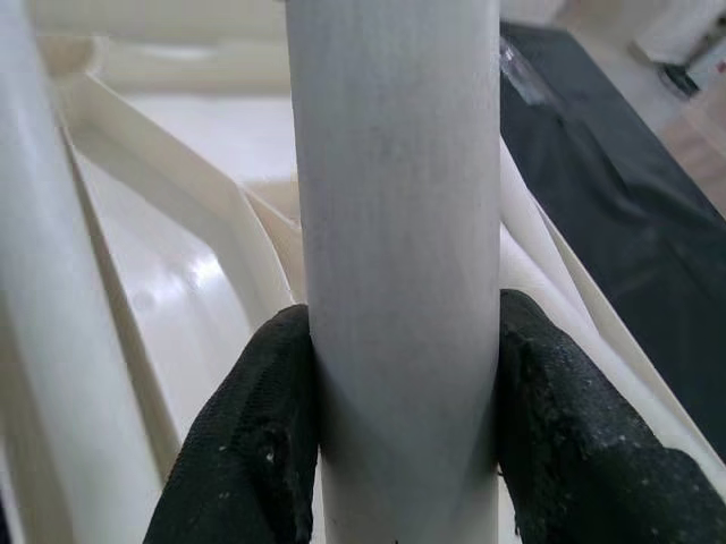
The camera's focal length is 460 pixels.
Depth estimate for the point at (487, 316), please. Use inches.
Approx. 2.8 inches
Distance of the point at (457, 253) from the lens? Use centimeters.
Approx. 6.7 centimeters
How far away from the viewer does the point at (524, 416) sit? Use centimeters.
Approx. 6.7 centimeters
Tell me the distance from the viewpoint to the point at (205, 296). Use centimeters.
Approx. 19.6 centimeters
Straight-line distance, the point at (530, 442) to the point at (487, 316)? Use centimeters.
Approx. 1.9 centimeters
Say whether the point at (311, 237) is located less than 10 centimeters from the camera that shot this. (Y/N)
Y
